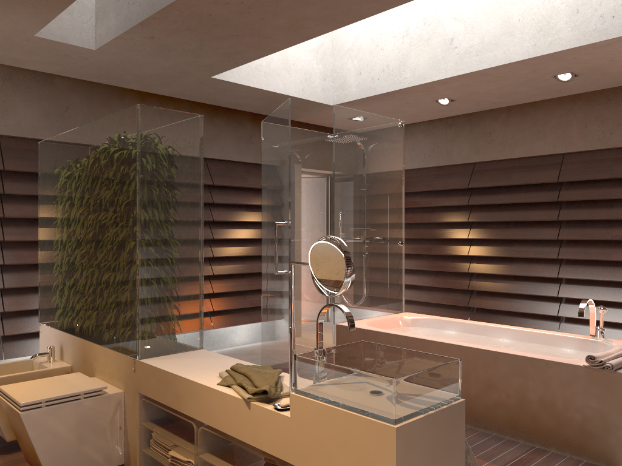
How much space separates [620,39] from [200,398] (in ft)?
11.5

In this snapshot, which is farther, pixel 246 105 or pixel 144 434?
pixel 246 105

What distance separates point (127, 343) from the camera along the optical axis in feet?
8.54

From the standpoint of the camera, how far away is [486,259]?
5.94 m

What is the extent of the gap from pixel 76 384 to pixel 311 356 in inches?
55.8

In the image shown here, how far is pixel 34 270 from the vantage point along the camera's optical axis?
4510 mm

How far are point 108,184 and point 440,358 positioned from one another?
1.90m

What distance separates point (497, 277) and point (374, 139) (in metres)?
2.37

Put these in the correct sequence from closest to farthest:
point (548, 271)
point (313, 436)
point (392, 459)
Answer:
1. point (392, 459)
2. point (313, 436)
3. point (548, 271)

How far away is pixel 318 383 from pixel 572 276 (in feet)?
14.3

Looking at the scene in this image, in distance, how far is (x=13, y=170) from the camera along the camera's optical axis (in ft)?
14.2

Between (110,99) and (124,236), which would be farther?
(110,99)

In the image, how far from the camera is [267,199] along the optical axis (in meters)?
4.60

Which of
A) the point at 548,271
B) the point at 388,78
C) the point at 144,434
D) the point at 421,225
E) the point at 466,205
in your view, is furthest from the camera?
the point at 421,225

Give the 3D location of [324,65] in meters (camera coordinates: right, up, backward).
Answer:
(0.13, 1.68, -5.39)

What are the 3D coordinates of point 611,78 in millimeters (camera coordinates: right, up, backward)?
(2517, 1295, -4514)

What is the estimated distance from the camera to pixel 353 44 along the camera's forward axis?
5258mm

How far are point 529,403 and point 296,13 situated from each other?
8.63ft

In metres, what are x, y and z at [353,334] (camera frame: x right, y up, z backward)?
(0.32, -0.76, -4.03)

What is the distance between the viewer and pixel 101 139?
9.26ft

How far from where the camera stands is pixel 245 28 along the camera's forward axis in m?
3.41

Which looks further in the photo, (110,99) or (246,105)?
(246,105)

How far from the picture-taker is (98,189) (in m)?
2.86
